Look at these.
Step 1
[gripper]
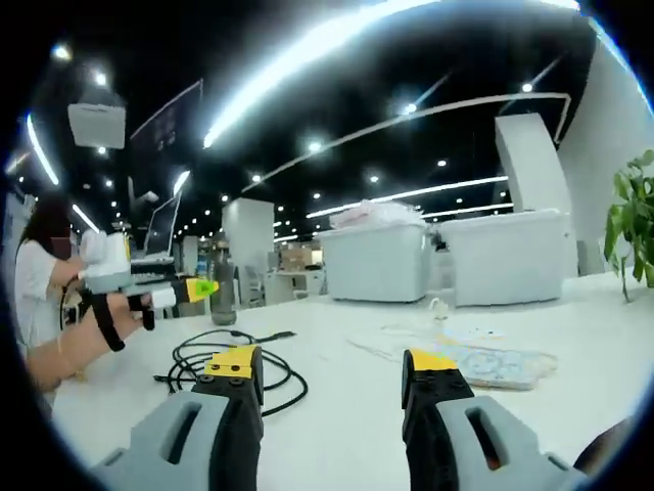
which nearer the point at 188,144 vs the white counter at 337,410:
The white counter at 337,410.
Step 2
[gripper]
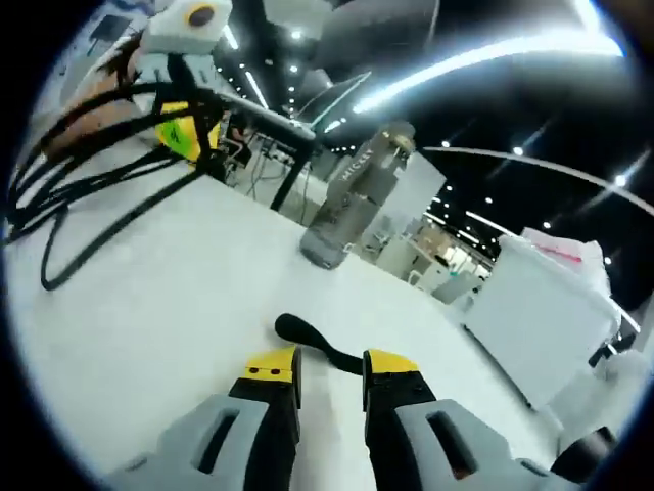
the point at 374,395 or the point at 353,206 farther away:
The point at 353,206.
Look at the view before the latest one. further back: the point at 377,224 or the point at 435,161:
The point at 435,161.
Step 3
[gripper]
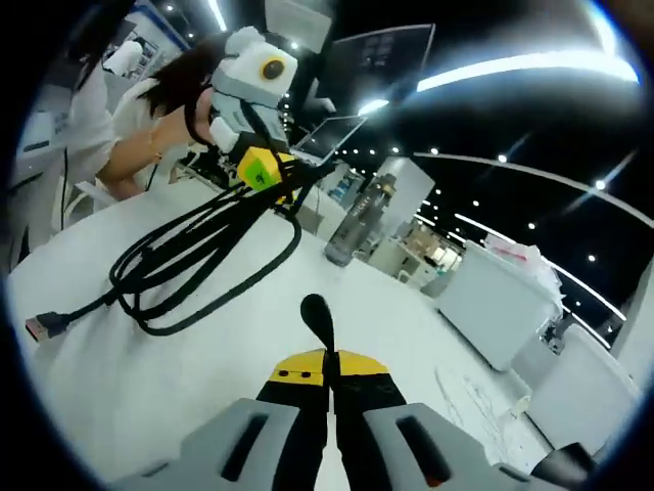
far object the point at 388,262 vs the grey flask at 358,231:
The point at 388,262.
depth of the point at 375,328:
0.32 m.
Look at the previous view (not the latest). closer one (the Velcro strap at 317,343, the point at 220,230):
The Velcro strap at 317,343.
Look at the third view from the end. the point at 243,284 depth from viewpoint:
4.48 m.
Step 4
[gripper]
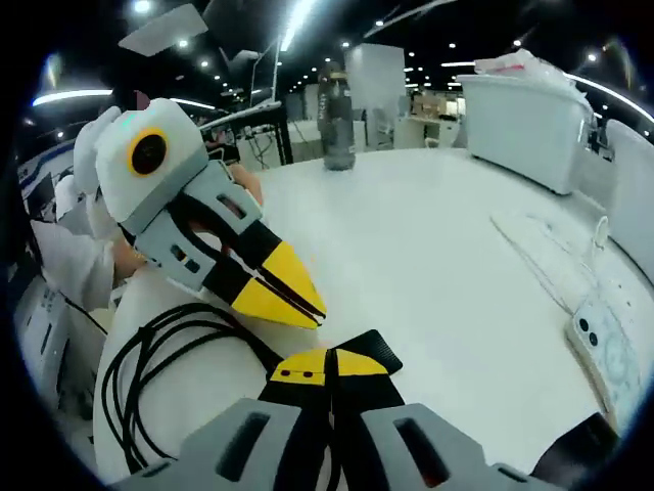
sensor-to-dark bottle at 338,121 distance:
0.38 m.
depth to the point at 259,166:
1.66 m.
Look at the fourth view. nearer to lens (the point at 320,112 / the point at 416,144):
The point at 320,112.
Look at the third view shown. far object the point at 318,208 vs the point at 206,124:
The point at 318,208.
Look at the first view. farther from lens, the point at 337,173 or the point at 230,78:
The point at 337,173.
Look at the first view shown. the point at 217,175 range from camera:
3.98 m.
